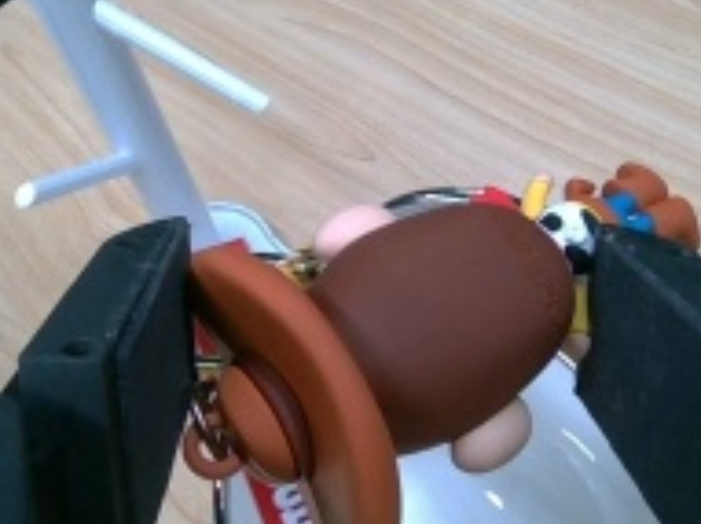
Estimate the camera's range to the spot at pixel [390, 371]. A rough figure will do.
3 in
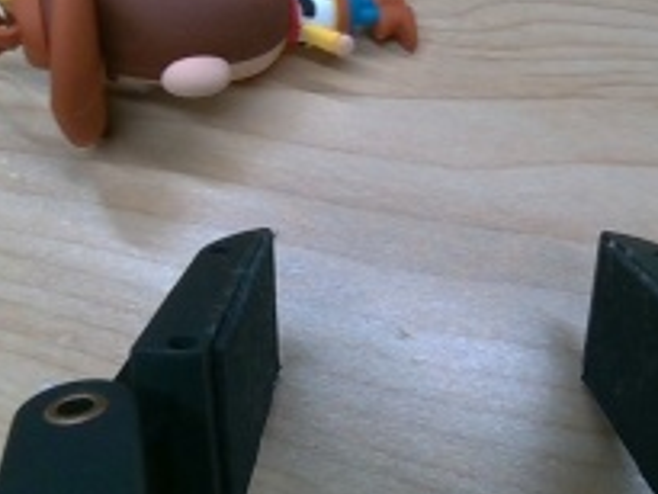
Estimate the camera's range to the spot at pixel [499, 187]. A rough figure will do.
5 in
